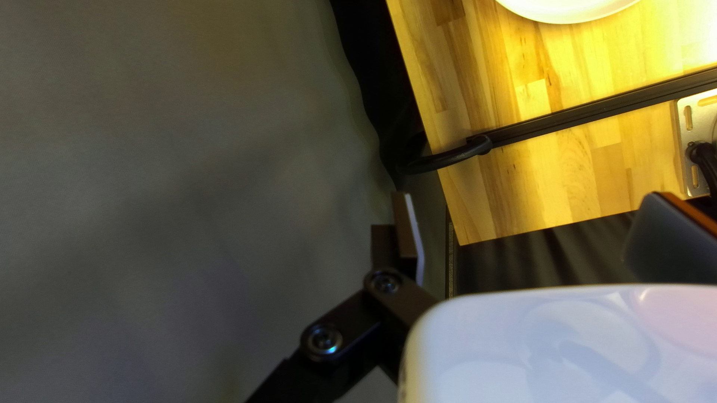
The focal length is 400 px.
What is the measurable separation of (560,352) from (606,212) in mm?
546

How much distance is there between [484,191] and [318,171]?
24.1cm

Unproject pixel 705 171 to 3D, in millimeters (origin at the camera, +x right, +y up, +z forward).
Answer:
(411, 46, 472)

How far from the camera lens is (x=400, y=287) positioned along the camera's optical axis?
10.2cm

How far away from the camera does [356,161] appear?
534mm

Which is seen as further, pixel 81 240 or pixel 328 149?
pixel 328 149

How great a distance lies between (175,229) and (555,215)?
47.5cm

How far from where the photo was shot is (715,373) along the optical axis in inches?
2.50

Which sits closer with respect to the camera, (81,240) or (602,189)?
(81,240)

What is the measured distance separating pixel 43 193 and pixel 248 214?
0.149 metres

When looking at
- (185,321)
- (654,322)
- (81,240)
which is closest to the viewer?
(654,322)

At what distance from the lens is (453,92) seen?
1.667 ft

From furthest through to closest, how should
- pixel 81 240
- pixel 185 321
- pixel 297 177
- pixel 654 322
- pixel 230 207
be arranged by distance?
pixel 297 177, pixel 230 207, pixel 185 321, pixel 81 240, pixel 654 322

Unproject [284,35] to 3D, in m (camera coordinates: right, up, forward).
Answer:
(-0.083, 0.200, 0.456)

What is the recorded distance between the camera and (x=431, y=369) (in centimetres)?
6.8

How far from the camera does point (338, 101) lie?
0.528 metres

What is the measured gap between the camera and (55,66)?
236 millimetres

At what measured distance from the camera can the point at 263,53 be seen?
1.355 ft

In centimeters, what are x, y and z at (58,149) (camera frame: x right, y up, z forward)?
(-17.0, 3.5, 22.7)

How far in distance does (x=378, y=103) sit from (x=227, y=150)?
0.272m

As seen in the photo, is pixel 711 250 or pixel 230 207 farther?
pixel 230 207

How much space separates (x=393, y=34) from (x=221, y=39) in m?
0.227

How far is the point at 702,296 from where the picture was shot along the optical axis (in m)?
0.078
